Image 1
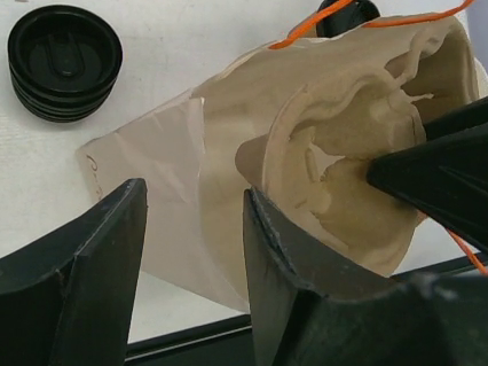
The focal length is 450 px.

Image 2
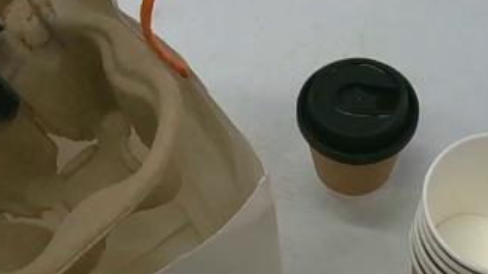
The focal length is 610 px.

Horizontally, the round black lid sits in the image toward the right.
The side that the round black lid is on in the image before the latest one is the left.
